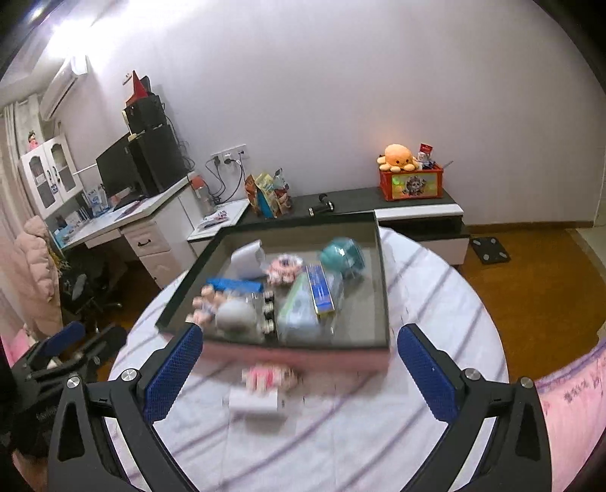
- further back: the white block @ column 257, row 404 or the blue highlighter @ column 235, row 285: the blue highlighter
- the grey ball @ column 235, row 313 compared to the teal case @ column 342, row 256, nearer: the grey ball
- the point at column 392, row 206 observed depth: 105 centimeters
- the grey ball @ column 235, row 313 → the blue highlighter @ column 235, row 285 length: 11 centimeters
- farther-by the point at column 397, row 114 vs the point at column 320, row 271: 71 centimeters
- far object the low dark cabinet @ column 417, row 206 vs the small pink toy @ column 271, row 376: the low dark cabinet
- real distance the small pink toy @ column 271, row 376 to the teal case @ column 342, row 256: 17 centimeters
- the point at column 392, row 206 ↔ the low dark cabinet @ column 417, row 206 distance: 12 centimeters
